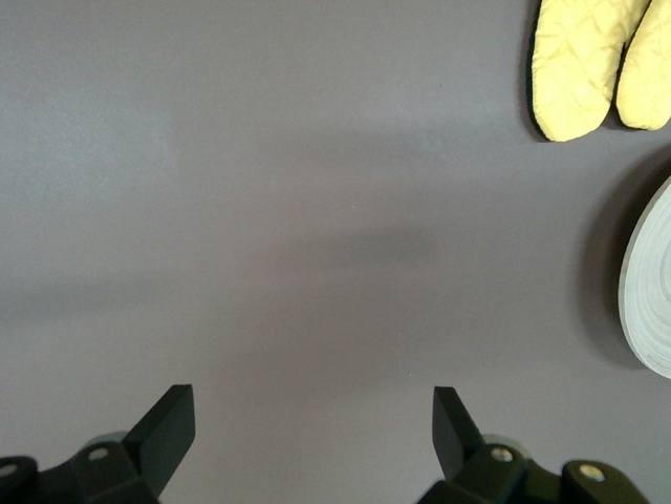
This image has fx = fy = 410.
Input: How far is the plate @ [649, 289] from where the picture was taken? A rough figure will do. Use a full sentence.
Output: The z-distance from the camera to the plate @ [649, 289] is 477 mm.
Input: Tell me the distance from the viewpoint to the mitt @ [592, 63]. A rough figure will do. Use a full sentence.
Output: The depth at the mitt @ [592, 63] is 392 mm.
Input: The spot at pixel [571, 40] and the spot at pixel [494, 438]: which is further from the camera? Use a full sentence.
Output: When the spot at pixel [571, 40] and the spot at pixel [494, 438] are compared by camera distance, the farther is the spot at pixel [494, 438].
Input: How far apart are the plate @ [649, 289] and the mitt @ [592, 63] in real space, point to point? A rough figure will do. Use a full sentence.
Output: The distance separating the plate @ [649, 289] and the mitt @ [592, 63] is roughly 270 mm.
